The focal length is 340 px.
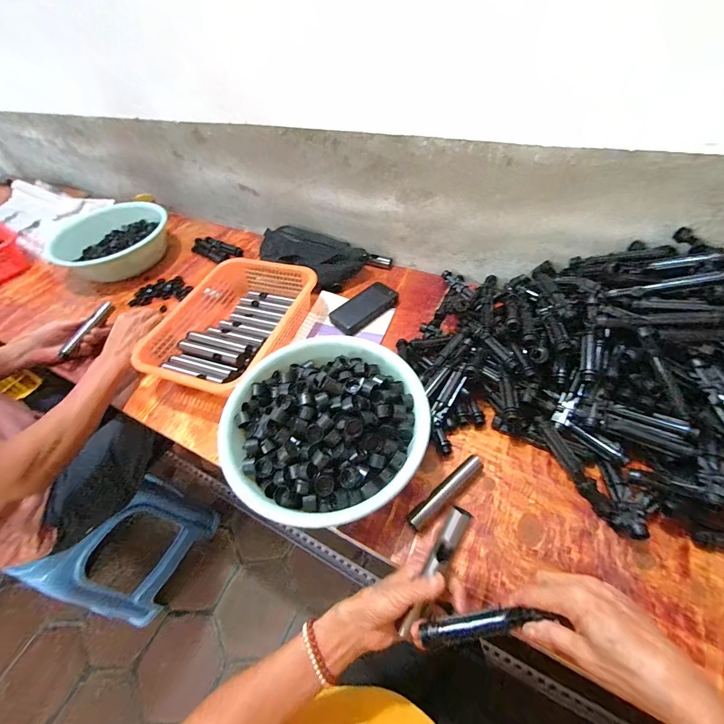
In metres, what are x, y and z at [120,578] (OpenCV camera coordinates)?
(-0.770, 0.689, 1.087)

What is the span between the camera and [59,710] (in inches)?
34.22

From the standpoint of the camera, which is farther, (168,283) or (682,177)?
(168,283)

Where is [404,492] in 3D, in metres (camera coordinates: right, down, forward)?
(0.065, 0.201, 0.524)

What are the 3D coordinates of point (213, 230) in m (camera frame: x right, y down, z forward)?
(-0.465, -0.413, 1.069)

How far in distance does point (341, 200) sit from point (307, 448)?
605mm

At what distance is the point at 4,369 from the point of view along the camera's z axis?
28.28 inches

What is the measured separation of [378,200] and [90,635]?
4.758 ft

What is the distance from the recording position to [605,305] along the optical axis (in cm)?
53.3

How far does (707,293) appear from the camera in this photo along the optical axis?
466mm

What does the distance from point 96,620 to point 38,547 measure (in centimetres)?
64.9

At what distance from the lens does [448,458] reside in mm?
542

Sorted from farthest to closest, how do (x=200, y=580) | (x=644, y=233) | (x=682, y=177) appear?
(x=200, y=580), (x=644, y=233), (x=682, y=177)

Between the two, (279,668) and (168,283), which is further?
(168,283)

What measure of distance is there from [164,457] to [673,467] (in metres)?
1.360

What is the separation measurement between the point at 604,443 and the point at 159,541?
1286 mm

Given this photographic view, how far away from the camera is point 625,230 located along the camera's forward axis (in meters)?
0.583

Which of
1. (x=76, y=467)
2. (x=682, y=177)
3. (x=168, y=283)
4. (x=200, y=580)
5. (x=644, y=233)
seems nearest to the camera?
(x=682, y=177)

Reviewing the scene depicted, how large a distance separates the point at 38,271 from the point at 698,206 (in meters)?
1.545

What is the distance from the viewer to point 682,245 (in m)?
0.547

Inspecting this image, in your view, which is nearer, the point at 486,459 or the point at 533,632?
the point at 533,632

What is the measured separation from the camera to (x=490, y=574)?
438 millimetres

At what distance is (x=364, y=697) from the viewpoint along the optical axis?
41.0 centimetres
